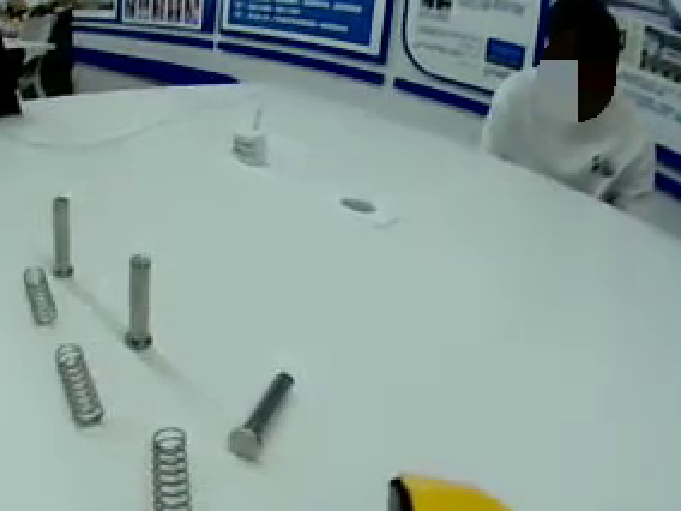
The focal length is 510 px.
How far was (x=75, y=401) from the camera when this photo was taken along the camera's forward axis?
22.3 cm

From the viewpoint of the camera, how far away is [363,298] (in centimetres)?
39.2

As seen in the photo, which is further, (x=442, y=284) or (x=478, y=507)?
(x=442, y=284)

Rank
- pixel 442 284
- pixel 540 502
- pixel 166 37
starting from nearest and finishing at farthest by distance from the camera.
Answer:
1. pixel 540 502
2. pixel 442 284
3. pixel 166 37

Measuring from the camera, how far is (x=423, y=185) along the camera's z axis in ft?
2.331

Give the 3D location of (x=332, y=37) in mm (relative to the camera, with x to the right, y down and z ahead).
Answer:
(9, -1132, 2490)

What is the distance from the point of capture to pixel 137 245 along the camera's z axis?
386mm

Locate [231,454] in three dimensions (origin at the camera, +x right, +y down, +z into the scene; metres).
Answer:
(-0.048, 0.097, 0.227)

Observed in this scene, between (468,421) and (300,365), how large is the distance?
11.0 centimetres

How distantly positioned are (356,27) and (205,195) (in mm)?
2182

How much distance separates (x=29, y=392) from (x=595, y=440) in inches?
13.73

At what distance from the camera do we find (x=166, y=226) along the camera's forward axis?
42.9cm

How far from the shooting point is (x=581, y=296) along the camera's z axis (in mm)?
491

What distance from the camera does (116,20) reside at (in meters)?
3.445

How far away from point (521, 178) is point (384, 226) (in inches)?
19.50

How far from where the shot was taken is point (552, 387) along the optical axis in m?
0.338

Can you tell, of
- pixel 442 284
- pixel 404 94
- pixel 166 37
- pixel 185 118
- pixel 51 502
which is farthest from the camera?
pixel 166 37

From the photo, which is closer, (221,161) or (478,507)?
(478,507)

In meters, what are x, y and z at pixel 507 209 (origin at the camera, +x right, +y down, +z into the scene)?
(0.244, -0.062, 0.700)

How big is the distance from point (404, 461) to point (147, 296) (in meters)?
0.168

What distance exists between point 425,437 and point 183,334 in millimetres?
160

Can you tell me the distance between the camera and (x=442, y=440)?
27.0cm

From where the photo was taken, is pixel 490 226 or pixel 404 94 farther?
pixel 404 94
